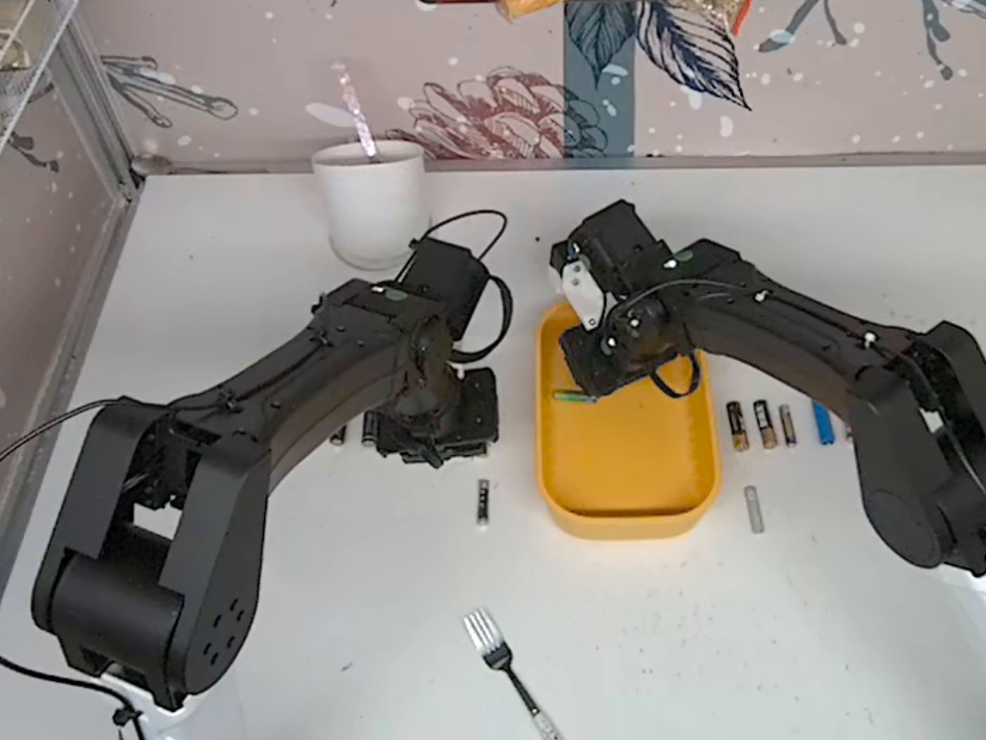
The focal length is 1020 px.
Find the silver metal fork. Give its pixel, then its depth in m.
(489, 643), 0.869 m
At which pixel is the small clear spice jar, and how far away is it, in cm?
(13, 2), 88.4 cm
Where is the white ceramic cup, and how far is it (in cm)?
(372, 205), 108.2 cm
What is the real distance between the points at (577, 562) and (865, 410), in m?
0.401
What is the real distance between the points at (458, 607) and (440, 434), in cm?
16.8
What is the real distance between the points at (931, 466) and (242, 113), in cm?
91.9
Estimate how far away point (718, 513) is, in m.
0.942
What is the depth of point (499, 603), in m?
0.893
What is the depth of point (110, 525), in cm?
49.9
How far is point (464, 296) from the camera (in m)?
0.803
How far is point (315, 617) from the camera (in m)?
0.880
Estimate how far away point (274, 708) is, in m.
0.860
